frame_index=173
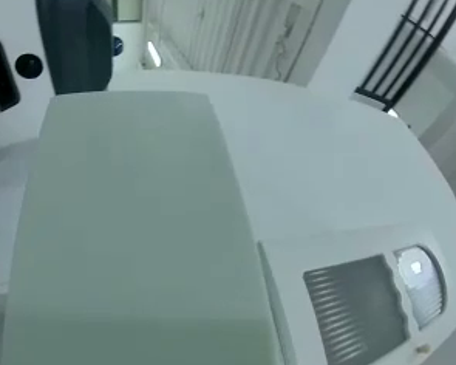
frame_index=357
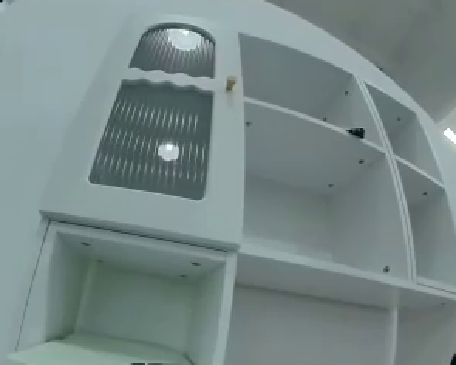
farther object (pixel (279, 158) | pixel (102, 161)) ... pixel (279, 158)
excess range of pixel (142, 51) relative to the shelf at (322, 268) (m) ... 0.14
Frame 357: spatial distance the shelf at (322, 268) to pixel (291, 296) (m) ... 0.26
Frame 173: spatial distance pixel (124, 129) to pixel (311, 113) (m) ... 1.42
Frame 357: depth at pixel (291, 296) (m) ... 0.58
